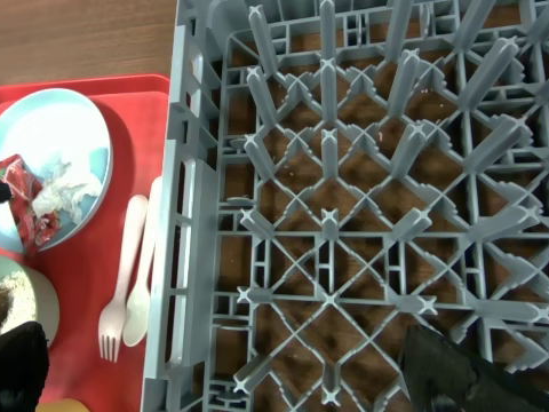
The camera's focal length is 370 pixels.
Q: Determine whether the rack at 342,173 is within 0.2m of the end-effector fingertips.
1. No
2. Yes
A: 1
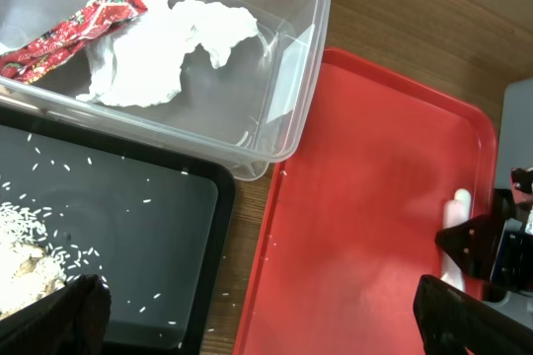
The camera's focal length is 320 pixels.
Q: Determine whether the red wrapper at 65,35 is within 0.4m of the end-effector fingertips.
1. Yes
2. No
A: 1
